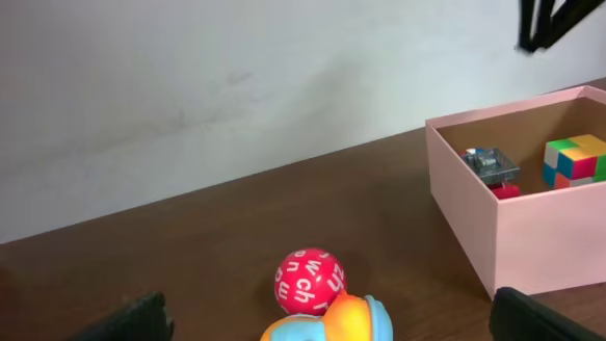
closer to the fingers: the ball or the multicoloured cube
The ball.
